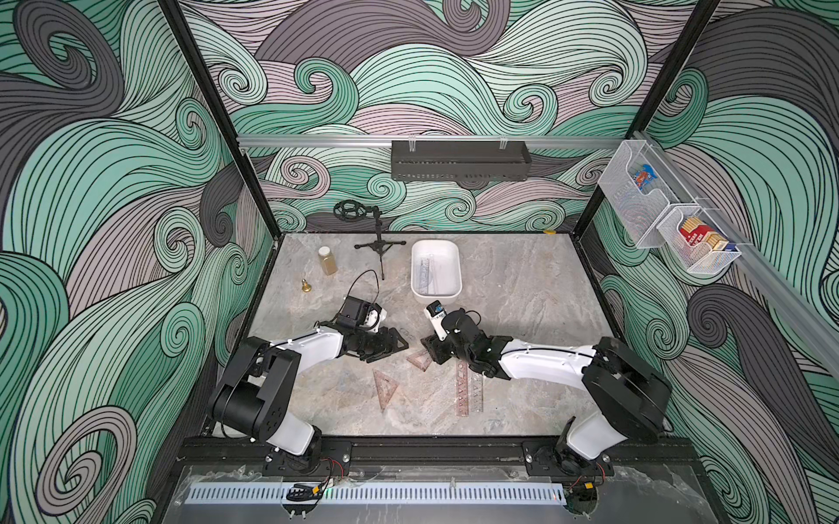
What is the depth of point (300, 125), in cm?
96.0
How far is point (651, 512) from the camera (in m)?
0.704
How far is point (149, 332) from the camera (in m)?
0.675
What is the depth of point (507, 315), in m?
1.008
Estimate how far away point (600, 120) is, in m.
0.939
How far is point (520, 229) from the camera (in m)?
1.271
